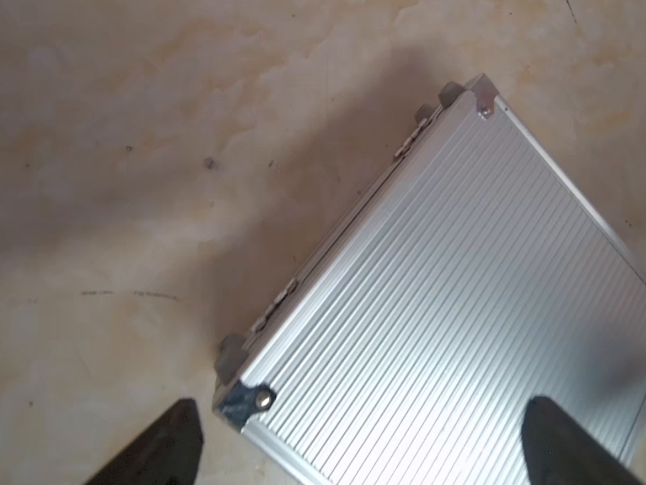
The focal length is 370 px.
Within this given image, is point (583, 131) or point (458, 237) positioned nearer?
point (458, 237)

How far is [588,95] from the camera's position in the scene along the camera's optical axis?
290mm

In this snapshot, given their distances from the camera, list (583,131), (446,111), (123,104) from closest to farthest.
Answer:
(446,111) → (123,104) → (583,131)

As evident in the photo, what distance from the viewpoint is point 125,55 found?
21.7 cm

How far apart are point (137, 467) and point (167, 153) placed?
0.175 m

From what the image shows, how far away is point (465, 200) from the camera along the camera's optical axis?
192mm

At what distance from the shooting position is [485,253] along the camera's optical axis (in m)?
0.194

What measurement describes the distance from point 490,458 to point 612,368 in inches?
3.66

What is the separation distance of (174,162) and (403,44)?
174mm

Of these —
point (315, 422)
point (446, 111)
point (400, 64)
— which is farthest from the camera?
point (400, 64)

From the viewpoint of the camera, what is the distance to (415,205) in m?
0.186

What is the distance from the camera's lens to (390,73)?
25.2cm

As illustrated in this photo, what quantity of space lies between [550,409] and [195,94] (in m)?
0.224

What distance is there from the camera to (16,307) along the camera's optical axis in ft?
0.665

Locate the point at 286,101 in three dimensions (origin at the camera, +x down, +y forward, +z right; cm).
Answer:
(-8.6, 23.5, -2.3)

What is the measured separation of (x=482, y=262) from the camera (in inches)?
7.60

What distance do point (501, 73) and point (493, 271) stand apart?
16.8 cm

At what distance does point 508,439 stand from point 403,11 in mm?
265

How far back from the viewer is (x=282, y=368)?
170mm

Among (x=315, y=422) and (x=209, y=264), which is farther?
(x=209, y=264)

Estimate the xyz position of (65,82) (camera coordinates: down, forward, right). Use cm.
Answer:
(-8.3, 21.0, -14.0)

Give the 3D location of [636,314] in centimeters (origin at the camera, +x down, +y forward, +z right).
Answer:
(4.1, 21.6, 19.4)

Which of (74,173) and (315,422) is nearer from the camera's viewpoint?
(315,422)
